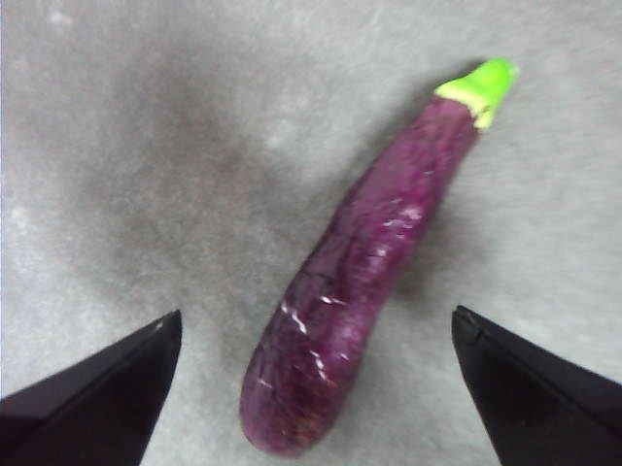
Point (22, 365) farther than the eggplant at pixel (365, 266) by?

It's 7.4 centimetres deeper.

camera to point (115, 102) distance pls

Around 23.0 centimetres.

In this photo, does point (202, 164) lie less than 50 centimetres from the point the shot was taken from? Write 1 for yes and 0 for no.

1

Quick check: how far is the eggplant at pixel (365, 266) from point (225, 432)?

Just about 11.1 centimetres.

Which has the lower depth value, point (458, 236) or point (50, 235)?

Point (458, 236) is closer.

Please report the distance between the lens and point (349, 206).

Approximately 17.0 centimetres.

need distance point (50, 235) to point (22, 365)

roughly 7.1 centimetres

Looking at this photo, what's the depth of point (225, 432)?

Approximately 20.7 centimetres.

